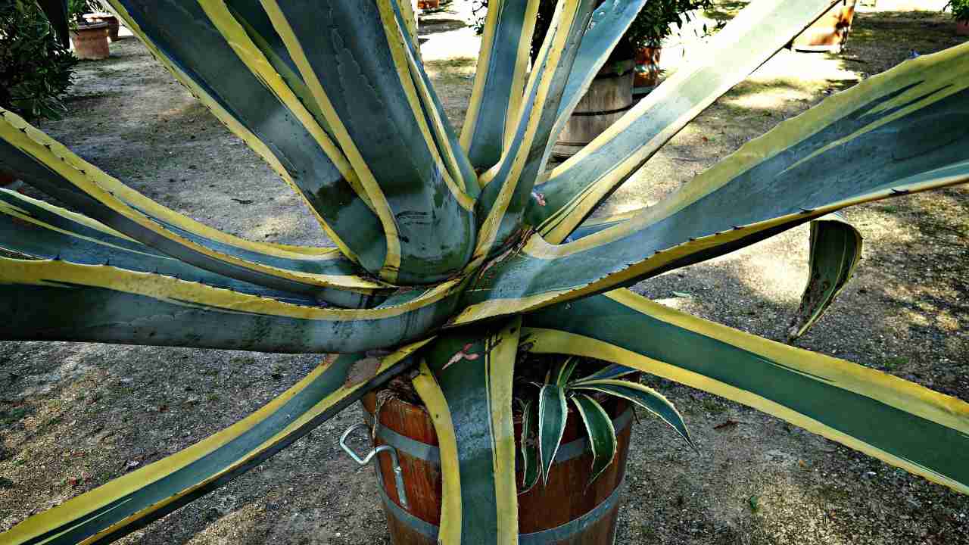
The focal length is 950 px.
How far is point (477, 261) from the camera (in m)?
1.53
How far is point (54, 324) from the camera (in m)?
1.06
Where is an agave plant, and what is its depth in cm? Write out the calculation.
Pixel: (590, 414)
Edge pixels: (518, 441), (654, 390)
Size in the image = sqrt((654 - 518)^2 + (441 - 390)^2) = 145 px
Actual size ≈ 22.7 cm
Distance from the camera = focal length * actual size / size in the image = 950 * 22.7 / 145 = 148.7 cm
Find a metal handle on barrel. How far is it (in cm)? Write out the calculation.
Pixel: (370, 457)
Edge pixels: (344, 431), (407, 506)
Size in the image = sqrt((407 - 344)^2 + (506 - 431)^2) = 98 px
Actual size ≈ 16.6 cm
Distance from the camera = focal length * actual size / size in the image = 950 * 16.6 / 98 = 160.9 cm
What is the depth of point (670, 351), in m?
1.43
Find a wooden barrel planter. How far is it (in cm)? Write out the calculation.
Pixel: (535, 507)
Edge pixels: (378, 468), (620, 493)
Size in the image = sqrt((620 - 378)^2 + (493 - 468)^2) = 243 px
Actual size ≈ 41.0 cm
Distance from the camera = focal length * actual size / size in the image = 950 * 41.0 / 243 = 160.3 cm
